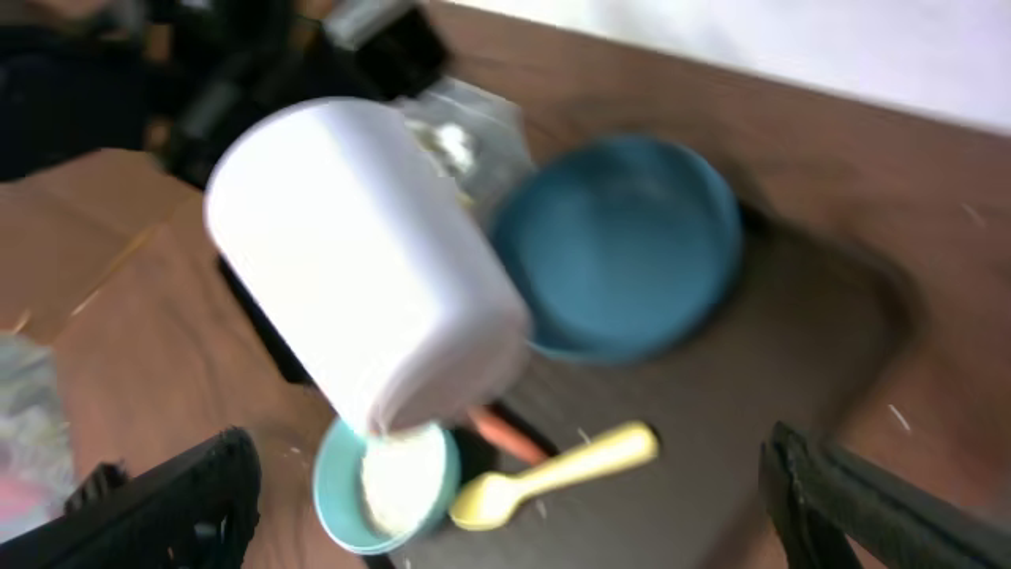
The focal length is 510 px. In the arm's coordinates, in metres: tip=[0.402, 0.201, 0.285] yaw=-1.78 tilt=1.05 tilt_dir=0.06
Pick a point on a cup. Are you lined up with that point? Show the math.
Cup: at (372, 271)
Going straight down, the gripper lands at: (693, 564)
Offset right in the picture ≈ -0.036 m
Offset up in the picture ≈ 0.052 m
Picture right, in the arm's axes = (cos(yaw), sin(yaw)) = (cos(-1.78), sin(-1.78)) = (-0.208, -0.978)
Picture up, in the arm's axes = (-sin(yaw), cos(yaw)) = (0.978, -0.208)
Move = offset right × picture right + offset up × picture up = -0.036 × (-0.208, -0.978) + 0.052 × (0.978, -0.208) = (0.058, 0.024) m
New position = tip + move = (0.402, 0.201) + (0.058, 0.024) = (0.460, 0.225) m
Distance to move = √(0.058² + 0.024²) = 0.063 m
Lined up (within 0.02 m)? 0.063 ≥ 0.02, so no
